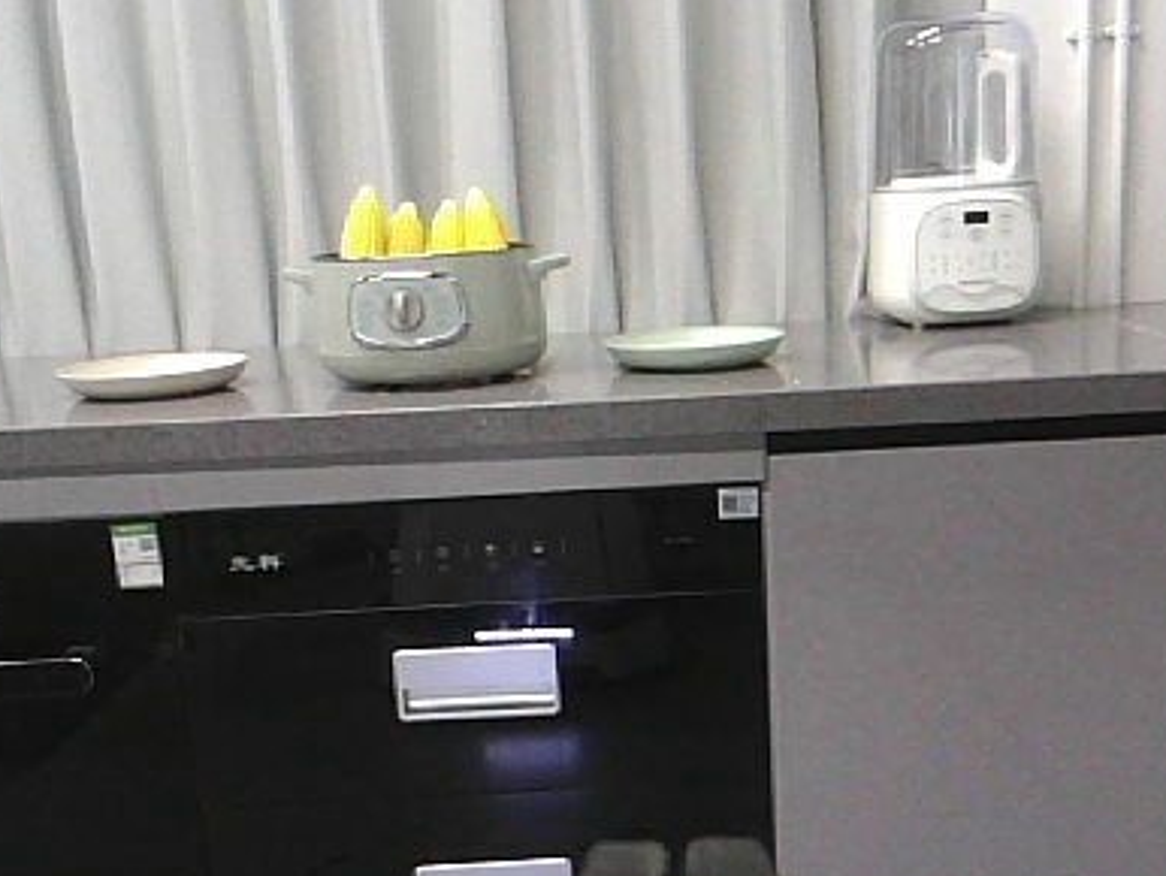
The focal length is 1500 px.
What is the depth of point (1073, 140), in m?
1.947
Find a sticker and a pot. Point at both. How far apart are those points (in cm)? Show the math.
Sticker: at (131, 542), depth ~ 144.7 cm
Pot: at (421, 315), depth ~ 147.7 cm
Difference across the image ~ 35.1 cm
Depth difference = 147.7 - 144.7 = 3.0 cm
Total distance = sqrt(difference across the image**2 + depth difference**2) = sqrt(35.1**2 + 3.0**2) = 35.2 cm
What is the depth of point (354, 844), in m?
1.544
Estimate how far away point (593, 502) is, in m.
1.447
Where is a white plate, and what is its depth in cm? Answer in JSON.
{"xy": [125, 376], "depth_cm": 158.7}
